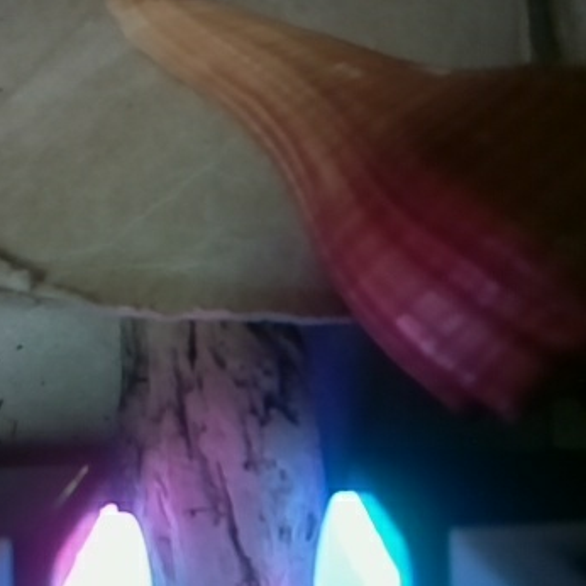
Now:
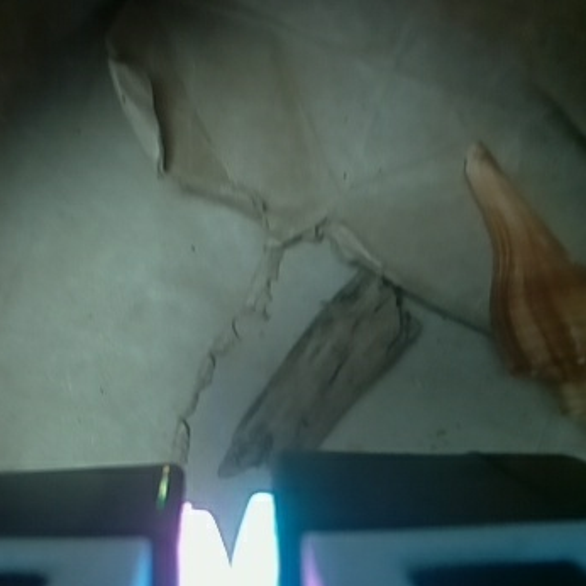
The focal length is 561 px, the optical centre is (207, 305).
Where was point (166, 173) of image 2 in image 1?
out of view
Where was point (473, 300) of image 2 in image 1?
[282, 267]
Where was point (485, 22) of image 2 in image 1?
out of view
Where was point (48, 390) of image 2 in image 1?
out of view
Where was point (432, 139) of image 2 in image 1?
out of view
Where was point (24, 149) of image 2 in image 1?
out of view
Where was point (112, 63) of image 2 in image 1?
out of view
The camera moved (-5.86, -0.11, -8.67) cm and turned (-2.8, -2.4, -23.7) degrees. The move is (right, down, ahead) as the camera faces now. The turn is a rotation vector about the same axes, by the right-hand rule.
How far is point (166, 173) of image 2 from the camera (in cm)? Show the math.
Match in image 1: out of view, so can't triangulate
Depth by eye ≈ 14.3 cm
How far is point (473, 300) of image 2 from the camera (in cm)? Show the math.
Match in image 1: (282, 267)
Lens distortion: small
Corrected for the turn = (282, 267) rotated by (2.8, 2.4, 23.7) degrees = (320, 278)
Disparity in x = 320 − 473 = -153 px
Pixels from centre = 320 − 207 = 113 px
Depth = (focal length × move right − pixels from centre × move ahead) ÷ disparity = (561 × (-5.86) − 113 × (-8.67)) ÷ (-153) = (-3287.46 − (-979.71)) ÷ (-153) = -2307.75 ÷ (-153) = 15.1 cm
